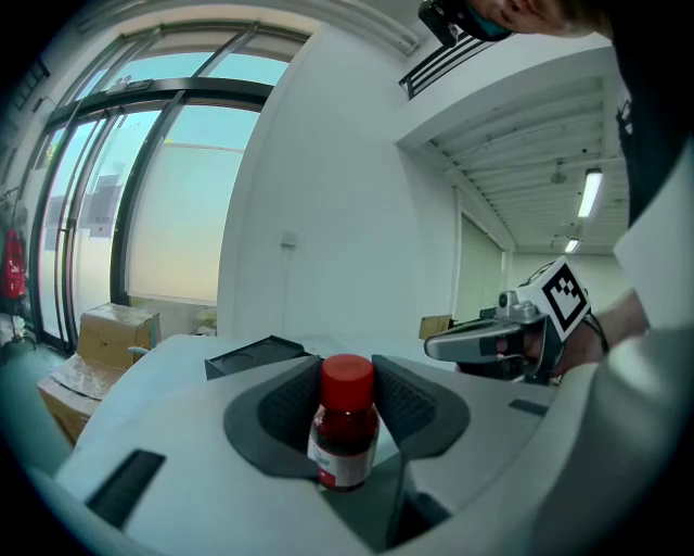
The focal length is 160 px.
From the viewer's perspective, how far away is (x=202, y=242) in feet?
3.153

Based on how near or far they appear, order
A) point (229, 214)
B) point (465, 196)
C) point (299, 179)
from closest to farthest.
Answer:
1. point (229, 214)
2. point (299, 179)
3. point (465, 196)

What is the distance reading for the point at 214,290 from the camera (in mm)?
1025

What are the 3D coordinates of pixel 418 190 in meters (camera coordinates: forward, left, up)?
(1.459, -0.710, 0.871)

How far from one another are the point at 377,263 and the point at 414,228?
562mm

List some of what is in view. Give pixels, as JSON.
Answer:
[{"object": "small bottle", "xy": [342, 437]}]

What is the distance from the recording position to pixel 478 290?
2685 millimetres

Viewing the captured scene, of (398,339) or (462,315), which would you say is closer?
(398,339)

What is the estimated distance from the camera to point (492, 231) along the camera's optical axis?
269.6 cm

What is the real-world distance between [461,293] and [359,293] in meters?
2.076

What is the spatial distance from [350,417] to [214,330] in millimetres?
1747

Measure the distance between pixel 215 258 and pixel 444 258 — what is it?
7.209 feet

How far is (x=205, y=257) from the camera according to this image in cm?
98.1

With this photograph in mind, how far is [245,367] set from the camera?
329 millimetres

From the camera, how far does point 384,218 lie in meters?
1.265

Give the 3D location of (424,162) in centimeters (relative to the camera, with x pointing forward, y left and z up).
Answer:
(151.8, -86.7, 129.1)

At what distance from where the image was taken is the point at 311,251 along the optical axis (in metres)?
1.011

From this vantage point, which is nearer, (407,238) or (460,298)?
(407,238)
